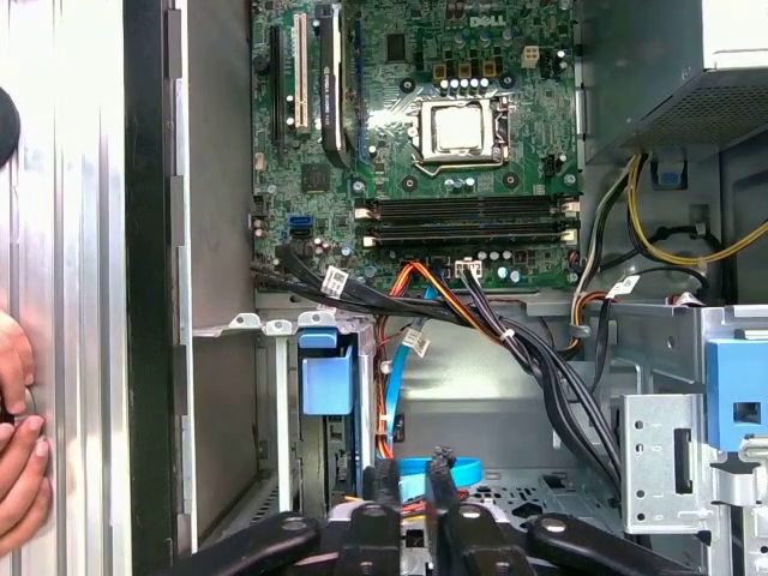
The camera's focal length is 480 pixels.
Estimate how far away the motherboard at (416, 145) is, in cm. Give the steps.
Actual span ≈ 24.3 cm
Opposite edges: (253, 145), (575, 145)
Span in pixels = 575 - 253 = 322 px
Depth = focal length * actual span / span in pixels = 480 * 24.3 / 322 = 36.2 cm
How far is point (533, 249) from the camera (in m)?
0.351
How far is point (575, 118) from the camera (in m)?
0.352
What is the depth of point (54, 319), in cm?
39.1
